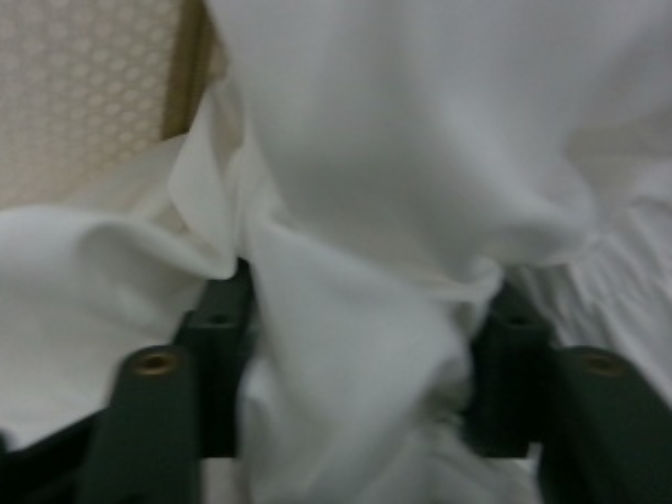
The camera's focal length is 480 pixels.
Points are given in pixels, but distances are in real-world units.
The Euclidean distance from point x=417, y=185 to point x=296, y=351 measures 3.7 cm.
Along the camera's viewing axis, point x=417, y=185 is 8.9 cm out.
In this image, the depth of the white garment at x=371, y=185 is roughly 9.0 cm.
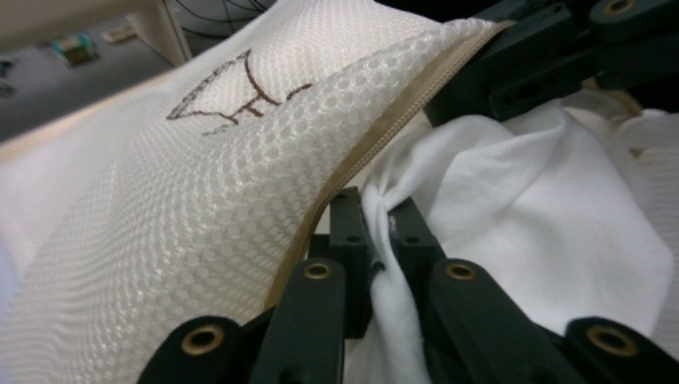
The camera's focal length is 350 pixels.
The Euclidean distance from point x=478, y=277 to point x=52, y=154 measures 39.9 cm.
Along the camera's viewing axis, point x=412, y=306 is 7.5 cm out.
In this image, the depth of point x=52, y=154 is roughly 32.6 cm.
